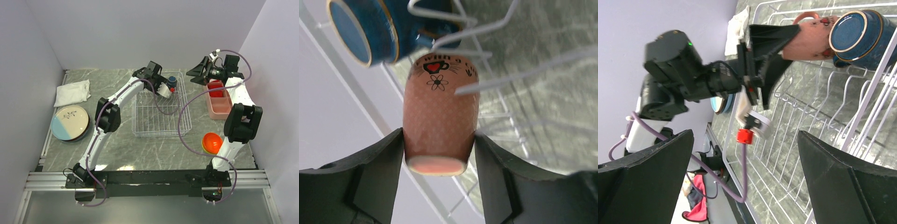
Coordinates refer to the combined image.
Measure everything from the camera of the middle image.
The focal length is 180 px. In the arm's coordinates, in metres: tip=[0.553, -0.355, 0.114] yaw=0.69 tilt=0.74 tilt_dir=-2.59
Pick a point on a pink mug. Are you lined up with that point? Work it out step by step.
Pink mug: at (441, 119)
Going straight down, the gripper lands at: (500, 85)
Gap right in the picture ≈ 0.009 m (measured parallel to the ground, though from here the point appears left of the landing spot)
Gap up in the picture ≈ 0.031 m (measured parallel to the ground, though from here the point appears below the landing spot)
Picture right, in the arm's axes = (cos(yaw), sin(yaw)) = (cos(0.69), sin(0.69)) = (0.771, 0.637)
Picture up, in the arm's axes = (-sin(yaw), cos(yaw)) = (-0.637, 0.771)
Move = gap right * picture right + gap up * picture up = 0.009 * (0.771, 0.637) + 0.031 * (-0.637, 0.771) = (-0.013, 0.030) m
Target = tip + move = (0.553, -0.355) + (-0.013, 0.030) = (0.540, -0.325) m
Distance to move = sqrt((-0.013)^2 + 0.030^2) = 0.033 m
Lined up (within 0.02 m)? 0.033 >= 0.02, so no
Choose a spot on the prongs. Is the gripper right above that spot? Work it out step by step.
Prongs: at (443, 15)
Going straight down, the gripper lands at: (500, 85)
Gap right in the picture ≈ -0.046 m
Gap up in the picture ≈ 0.069 m
Picture right, in the arm's axes = (cos(yaw), sin(yaw)) = (cos(0.69), sin(0.69)) = (0.771, 0.637)
Picture up, in the arm's axes = (-sin(yaw), cos(yaw)) = (-0.637, 0.771)
Move = gap right * picture right + gap up * picture up = -0.046 * (0.771, 0.637) + 0.069 * (-0.637, 0.771) = (-0.079, 0.024) m
Target = tip + move = (0.553, -0.355) + (-0.079, 0.024) = (0.474, -0.331) m
Distance to move = sqrt((-0.079)^2 + 0.024^2) = 0.083 m
Lined up (within 0.02 m)? 0.083 >= 0.02, so no
